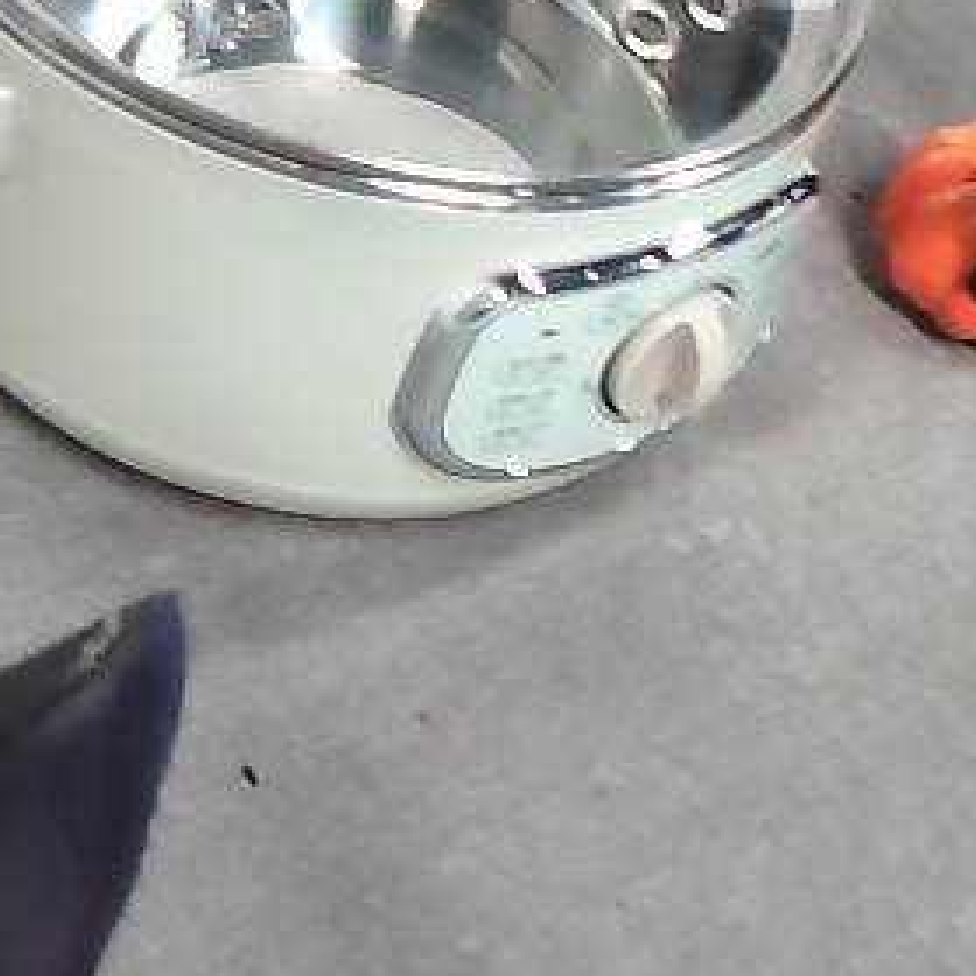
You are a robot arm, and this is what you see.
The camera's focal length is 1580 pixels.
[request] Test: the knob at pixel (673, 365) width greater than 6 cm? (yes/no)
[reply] No.
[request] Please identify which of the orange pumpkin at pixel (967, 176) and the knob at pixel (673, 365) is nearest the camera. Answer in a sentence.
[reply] Comparing how far the orange pumpkin at pixel (967, 176) and the knob at pixel (673, 365) are from the camera, the nearer is the knob.
